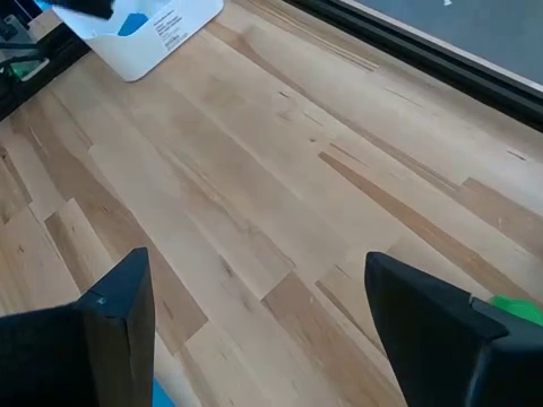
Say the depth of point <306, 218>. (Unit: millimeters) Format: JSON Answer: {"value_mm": 338}
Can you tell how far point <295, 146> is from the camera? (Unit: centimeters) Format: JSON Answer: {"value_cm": 37.6}
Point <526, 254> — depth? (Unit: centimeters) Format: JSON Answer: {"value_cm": 28.1}
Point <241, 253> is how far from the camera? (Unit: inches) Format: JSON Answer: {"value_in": 13.3}
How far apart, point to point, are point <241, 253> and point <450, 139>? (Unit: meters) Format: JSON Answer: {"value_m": 0.216}
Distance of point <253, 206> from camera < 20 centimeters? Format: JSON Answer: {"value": false}
